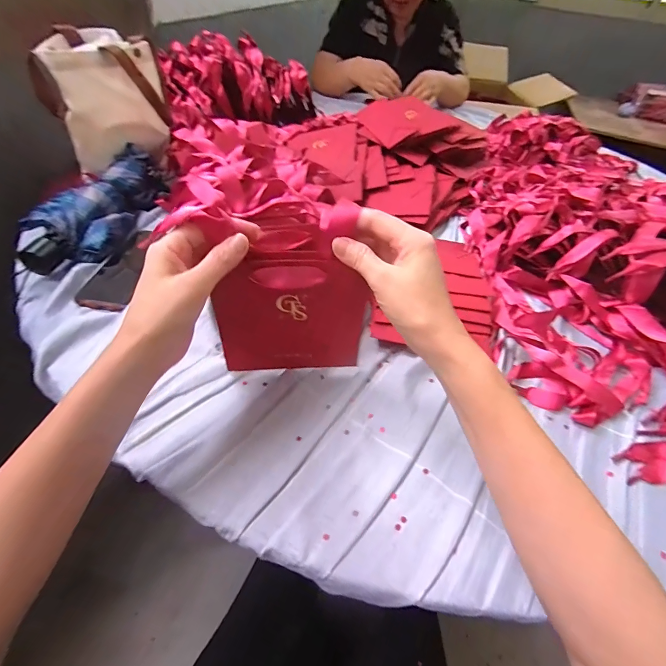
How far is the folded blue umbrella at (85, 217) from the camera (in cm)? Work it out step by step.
Edge pixels: (26, 267), (168, 170)
Physical span ≈ 24.8 cm
Span in pixels = √((168 - 26)² + (267 - 170)²) = 172 px
Focal length ≈ 360 px
Distance from the camera = focal length · physical span / span in pixels = 360 · 24.8 / 172 = 51.9 cm
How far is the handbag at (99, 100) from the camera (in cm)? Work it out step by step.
Edge pixels: (97, 27), (97, 175)
Physical span ≈ 24.0 cm
Span in pixels = 175 - 27 = 148 px
Distance from the camera = focal length · physical span / span in pixels = 360 · 24.0 / 148 = 58.4 cm
